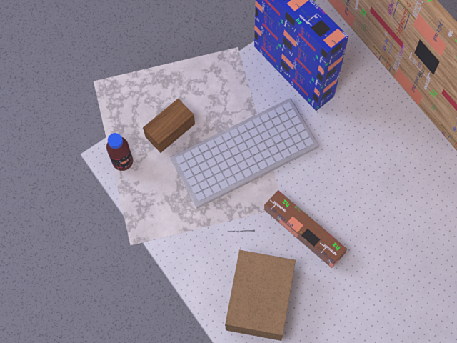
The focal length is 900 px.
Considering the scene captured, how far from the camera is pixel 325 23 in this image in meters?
1.753

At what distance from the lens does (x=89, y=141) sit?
2.745 m

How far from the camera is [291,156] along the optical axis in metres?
1.953

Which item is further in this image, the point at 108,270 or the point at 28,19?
the point at 28,19

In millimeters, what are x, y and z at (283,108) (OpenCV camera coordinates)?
(123, -140, 1990)

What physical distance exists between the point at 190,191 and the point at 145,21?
1.101 meters

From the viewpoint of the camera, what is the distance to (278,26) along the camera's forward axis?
1.855m

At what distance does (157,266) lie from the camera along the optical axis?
8.569 ft

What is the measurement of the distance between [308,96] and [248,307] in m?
0.497

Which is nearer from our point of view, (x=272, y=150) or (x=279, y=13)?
(x=279, y=13)

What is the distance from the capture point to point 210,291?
1870mm

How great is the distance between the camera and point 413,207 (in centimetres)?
192.5

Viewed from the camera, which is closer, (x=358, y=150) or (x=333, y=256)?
(x=333, y=256)

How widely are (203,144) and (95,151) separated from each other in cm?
23.9

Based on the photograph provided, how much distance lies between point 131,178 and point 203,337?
75.5 cm

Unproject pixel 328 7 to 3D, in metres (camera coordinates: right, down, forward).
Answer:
(0.232, -0.381, 2.089)

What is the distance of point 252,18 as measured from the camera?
287.7 cm
